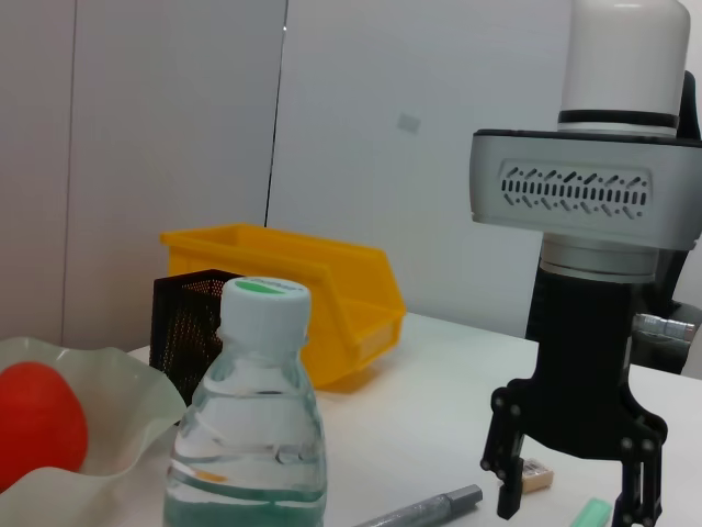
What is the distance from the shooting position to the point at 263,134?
3.094ft

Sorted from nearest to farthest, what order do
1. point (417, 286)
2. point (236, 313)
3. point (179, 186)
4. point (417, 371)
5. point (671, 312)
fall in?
point (236, 313), point (417, 371), point (179, 186), point (417, 286), point (671, 312)

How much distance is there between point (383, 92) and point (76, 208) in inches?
18.14

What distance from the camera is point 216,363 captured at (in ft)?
0.778

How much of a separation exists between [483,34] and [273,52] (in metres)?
0.282

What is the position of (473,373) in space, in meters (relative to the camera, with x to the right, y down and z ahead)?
(0.138, 0.115, 0.710)

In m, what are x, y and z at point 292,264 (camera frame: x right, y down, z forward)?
(-0.045, -0.002, 0.585)

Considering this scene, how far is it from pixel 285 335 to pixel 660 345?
121.4 cm

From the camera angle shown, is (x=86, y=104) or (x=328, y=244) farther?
(x=328, y=244)

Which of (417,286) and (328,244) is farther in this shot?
(417,286)

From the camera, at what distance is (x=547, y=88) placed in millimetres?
863

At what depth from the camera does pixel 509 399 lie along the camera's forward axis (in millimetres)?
334

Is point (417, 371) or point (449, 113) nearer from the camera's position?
point (417, 371)

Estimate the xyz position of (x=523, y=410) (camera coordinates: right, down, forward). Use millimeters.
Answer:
(88, 70, 328)

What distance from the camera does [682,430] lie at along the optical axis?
62.5cm

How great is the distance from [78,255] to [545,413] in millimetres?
483

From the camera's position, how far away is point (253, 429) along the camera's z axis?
0.226m

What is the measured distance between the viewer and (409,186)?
3.064 feet

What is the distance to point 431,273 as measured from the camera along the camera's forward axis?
94.7 cm

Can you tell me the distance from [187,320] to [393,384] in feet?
0.783

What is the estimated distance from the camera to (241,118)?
2.876 ft

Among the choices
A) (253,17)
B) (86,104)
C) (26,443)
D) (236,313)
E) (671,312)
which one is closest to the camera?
(236,313)
